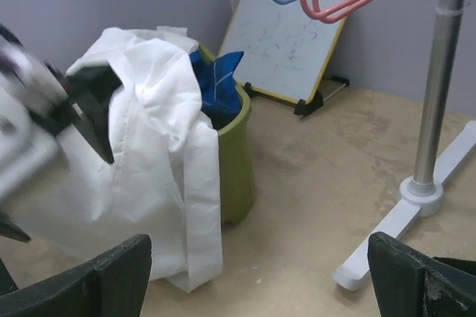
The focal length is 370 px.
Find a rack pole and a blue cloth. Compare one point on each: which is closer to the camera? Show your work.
Rack pole: pixel (451, 7), depth ≈ 33.2 cm
Blue cloth: pixel (221, 101), depth ≈ 51.6 cm
Comparison: 33.2 < 51.6
Closer to the camera: rack pole
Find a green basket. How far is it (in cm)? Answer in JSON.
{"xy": [238, 183], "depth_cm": 49.2}
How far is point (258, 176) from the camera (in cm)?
61.3
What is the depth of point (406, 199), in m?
0.49
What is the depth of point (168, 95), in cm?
42.5
